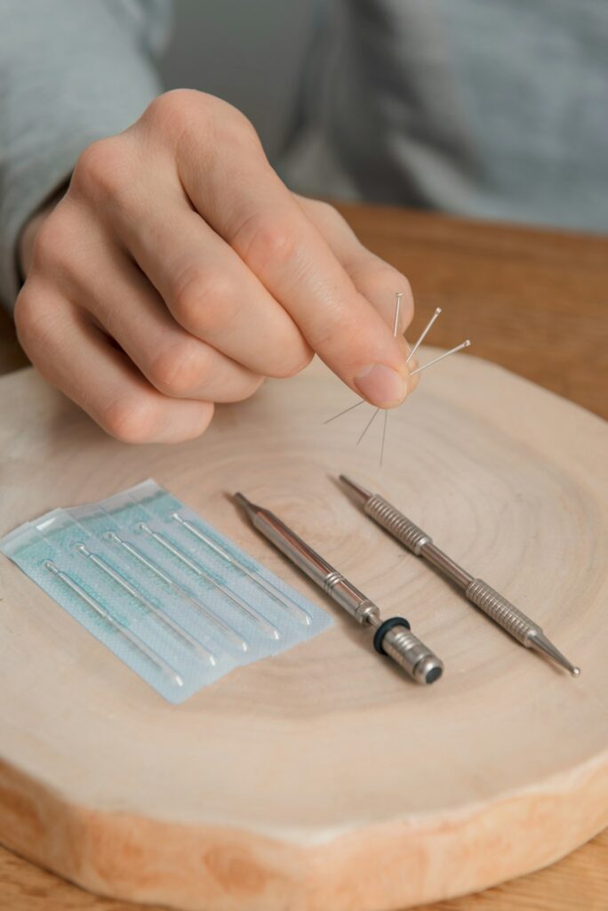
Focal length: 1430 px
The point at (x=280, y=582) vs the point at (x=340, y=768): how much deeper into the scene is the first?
About 61 mm

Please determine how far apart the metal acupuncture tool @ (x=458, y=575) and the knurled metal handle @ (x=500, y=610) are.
About 21 mm

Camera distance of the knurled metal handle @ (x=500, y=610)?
About 391 mm

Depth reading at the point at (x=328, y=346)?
About 412 mm

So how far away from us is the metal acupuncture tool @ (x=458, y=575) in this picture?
About 407 mm

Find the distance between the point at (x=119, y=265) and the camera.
About 429 mm

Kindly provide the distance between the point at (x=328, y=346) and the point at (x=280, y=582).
About 69 mm

